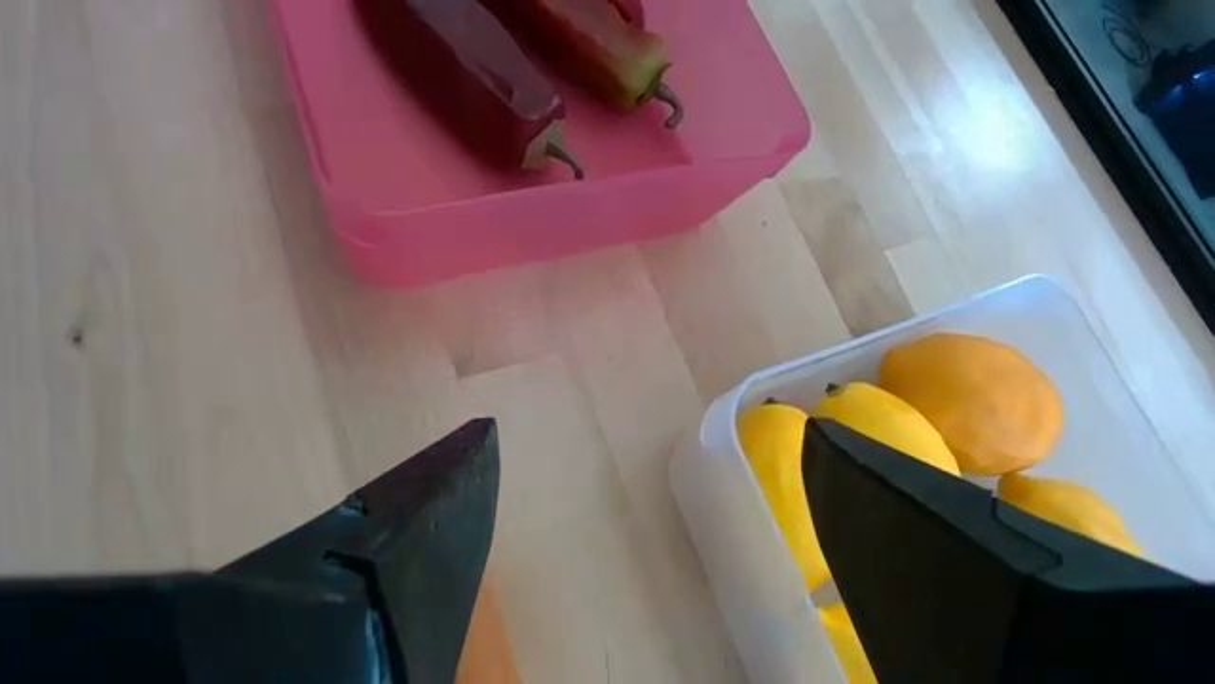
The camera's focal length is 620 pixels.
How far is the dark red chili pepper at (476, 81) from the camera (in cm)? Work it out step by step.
True size ≈ 4.5 cm
Endpoints: (439, 118), (516, 42)
Size in the image = sqrt((516 - 439)^2 + (118 - 42)^2) = 108 px
Distance from the camera = focal length * true size / size in the image = 620 * 4.5 / 108 = 25.8 cm
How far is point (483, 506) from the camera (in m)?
0.07
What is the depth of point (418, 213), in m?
0.18
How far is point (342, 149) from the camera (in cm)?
25.3
